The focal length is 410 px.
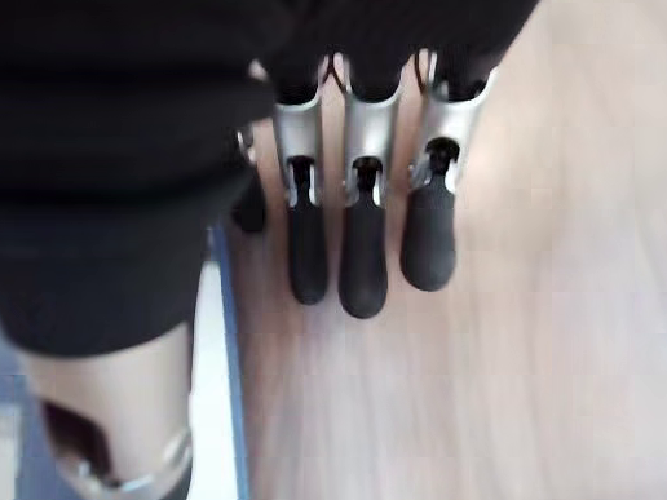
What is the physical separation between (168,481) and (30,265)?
5.6 cm

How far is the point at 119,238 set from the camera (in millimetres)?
54

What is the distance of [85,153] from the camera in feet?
0.158

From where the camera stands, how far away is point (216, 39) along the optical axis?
52mm

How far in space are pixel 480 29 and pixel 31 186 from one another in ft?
0.283

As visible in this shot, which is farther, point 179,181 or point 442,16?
point 442,16

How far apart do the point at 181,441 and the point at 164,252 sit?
4.6 centimetres

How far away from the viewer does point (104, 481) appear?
0.072 meters

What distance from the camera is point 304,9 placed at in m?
0.067

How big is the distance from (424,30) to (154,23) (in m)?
0.057

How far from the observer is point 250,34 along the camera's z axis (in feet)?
0.180

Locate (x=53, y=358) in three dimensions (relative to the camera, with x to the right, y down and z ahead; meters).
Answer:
(-0.045, 0.017, 0.060)

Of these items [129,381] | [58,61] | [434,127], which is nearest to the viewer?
[58,61]

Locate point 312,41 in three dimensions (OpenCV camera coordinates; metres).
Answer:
(-0.005, -0.041, 0.086)

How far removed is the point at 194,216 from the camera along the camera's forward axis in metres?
0.059

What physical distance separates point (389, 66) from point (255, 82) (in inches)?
1.99

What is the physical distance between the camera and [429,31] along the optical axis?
0.087m

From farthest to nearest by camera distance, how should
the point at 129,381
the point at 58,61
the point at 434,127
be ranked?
1. the point at 434,127
2. the point at 129,381
3. the point at 58,61

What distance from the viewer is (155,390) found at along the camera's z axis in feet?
0.229

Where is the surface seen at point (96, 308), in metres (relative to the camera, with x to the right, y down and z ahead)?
(-0.036, 0.009, 0.058)

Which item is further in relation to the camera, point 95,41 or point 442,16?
point 442,16

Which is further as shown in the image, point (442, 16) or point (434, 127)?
point (434, 127)

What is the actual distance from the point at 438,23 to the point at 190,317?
73mm
